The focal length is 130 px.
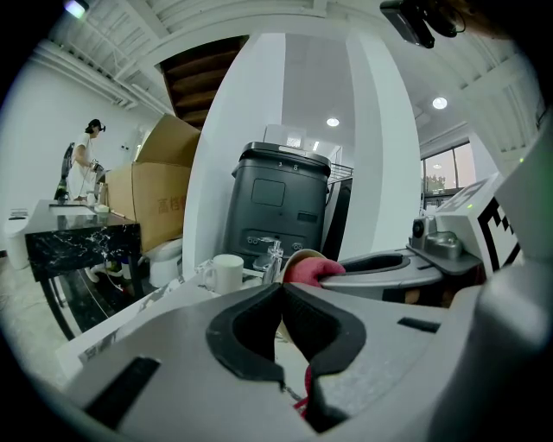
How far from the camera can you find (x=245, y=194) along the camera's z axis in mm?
641

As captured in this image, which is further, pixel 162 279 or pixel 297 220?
pixel 162 279

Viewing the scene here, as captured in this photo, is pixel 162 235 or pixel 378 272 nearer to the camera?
pixel 378 272

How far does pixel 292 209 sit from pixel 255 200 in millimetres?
192

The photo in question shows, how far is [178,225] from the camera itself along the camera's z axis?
28.38 inches

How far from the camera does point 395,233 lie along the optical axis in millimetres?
368

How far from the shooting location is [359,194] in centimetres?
52.5

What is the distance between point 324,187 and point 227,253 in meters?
0.660

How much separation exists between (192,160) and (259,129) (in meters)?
1.006

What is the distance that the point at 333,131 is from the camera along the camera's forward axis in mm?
3399

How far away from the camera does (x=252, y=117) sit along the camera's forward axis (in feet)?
3.569

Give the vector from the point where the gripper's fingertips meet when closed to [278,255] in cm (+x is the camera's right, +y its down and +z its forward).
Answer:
(-0.7, 3.7, 21.4)

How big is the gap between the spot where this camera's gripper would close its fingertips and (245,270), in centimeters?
33.3

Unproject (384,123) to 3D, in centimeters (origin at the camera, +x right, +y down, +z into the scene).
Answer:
(41.4, -37.9, 34.9)

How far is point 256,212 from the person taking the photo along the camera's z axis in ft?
2.103

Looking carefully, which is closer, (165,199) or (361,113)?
(361,113)

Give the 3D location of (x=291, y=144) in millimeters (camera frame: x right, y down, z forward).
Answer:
(189, -1074, 1683)

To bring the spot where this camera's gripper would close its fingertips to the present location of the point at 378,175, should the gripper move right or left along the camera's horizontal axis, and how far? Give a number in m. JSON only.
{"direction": "right", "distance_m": 0.355}

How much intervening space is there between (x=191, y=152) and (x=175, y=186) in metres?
0.240

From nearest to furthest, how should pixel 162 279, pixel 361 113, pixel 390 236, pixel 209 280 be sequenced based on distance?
pixel 209 280
pixel 390 236
pixel 361 113
pixel 162 279

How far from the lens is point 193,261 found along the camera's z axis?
0.658 m

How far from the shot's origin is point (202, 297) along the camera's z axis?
29.7 cm

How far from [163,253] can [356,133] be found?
4.546 ft

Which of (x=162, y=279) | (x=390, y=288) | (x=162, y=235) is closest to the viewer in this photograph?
(x=390, y=288)

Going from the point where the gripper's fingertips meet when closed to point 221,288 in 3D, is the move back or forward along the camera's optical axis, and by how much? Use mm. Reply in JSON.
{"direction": "forward", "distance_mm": 201}

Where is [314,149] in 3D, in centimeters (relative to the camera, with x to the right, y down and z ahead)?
(118.4, -228.5, 382.0)

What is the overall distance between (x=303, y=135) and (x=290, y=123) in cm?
232.9
